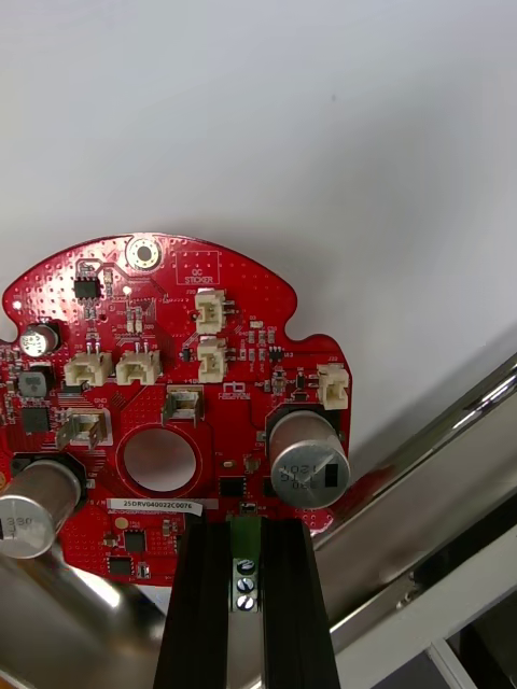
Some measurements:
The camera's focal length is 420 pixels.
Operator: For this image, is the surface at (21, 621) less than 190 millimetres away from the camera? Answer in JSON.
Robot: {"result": true}
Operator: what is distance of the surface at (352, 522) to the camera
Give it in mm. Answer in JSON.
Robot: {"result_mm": 129}
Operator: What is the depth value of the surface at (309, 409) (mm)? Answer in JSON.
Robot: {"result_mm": 106}
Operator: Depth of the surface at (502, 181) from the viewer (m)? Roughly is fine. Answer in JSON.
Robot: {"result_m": 0.12}
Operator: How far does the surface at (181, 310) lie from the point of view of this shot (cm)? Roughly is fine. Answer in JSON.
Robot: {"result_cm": 10}
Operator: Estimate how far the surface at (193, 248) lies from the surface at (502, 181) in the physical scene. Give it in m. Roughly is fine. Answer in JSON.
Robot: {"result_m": 0.09}
